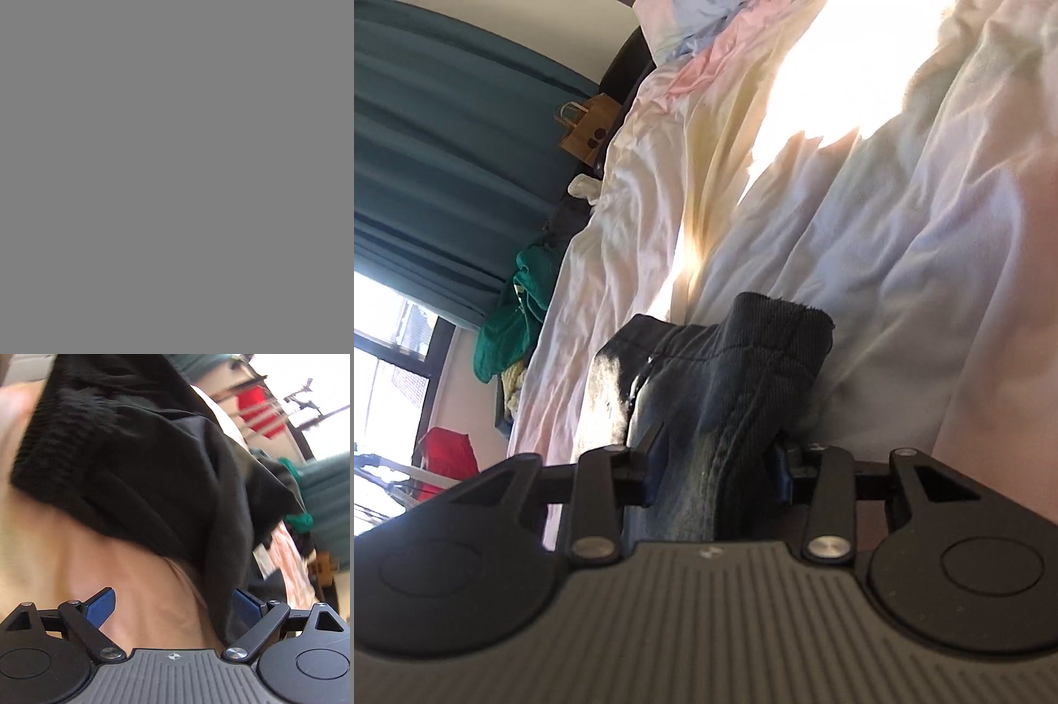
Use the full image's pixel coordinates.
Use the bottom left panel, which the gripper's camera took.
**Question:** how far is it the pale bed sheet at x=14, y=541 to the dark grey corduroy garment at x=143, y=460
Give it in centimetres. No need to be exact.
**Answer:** ~13 centimetres.

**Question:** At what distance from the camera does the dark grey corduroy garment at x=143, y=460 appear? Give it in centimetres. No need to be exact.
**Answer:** ~19 centimetres.

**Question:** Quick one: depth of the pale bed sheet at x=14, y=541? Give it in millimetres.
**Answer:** ~129 millimetres.

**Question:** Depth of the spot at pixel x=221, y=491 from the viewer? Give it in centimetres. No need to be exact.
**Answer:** ~24 centimetres.

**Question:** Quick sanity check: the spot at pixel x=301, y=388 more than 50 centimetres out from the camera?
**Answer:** Yes.

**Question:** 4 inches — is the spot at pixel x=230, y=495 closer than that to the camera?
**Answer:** No.

